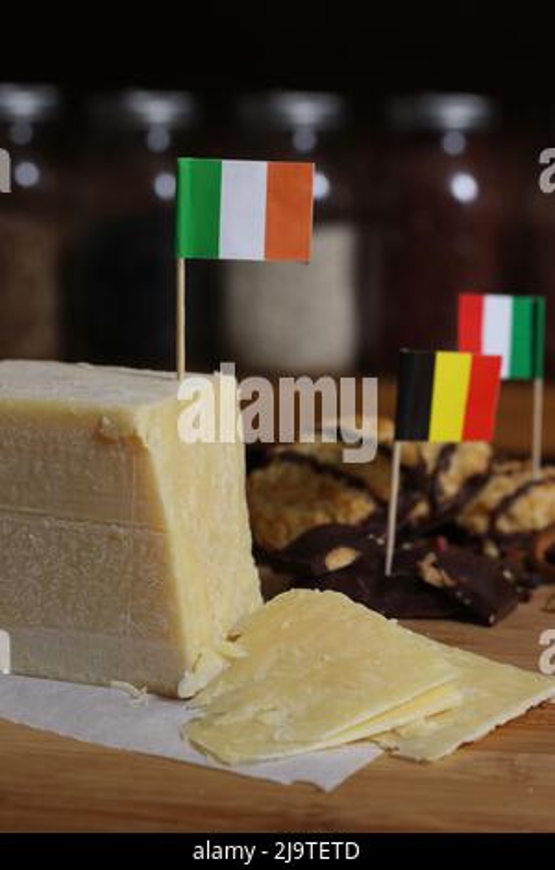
How far does the camera sit from the irish flag toothpick at <239, 217>? 21.2 inches
Is it the cheese slice at <317, 680> or the dark chocolate piece at <383, 587> that's farther from the camera? The dark chocolate piece
What depth does the camera see pixel <378, 195> at? 29.6 inches
In terms of distance from the camera, does pixel <313, 608> exceed pixel <50, 247>? Return a boolean. False
